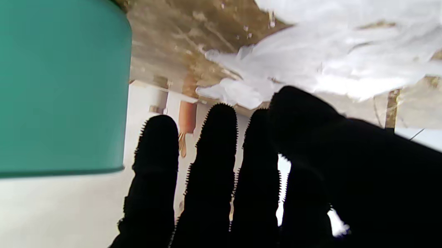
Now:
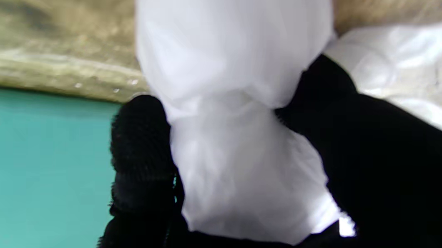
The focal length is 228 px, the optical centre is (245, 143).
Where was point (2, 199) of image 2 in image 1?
out of view
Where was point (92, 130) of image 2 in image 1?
out of view
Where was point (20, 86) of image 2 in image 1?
out of view
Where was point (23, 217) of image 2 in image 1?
out of view
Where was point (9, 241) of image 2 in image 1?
out of view
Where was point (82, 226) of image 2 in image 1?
out of view
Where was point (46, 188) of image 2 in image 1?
out of view
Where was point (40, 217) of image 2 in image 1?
out of view
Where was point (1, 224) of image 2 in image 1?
out of view
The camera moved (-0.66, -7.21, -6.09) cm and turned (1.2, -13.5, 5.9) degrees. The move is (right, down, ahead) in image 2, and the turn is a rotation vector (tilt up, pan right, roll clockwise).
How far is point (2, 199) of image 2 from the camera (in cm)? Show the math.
Match in image 1: out of view, so can't triangulate
Estimated depth ≈ 15.7 cm
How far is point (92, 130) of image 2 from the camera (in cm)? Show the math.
Match in image 1: out of view, so can't triangulate
Estimated depth ≈ 19.9 cm
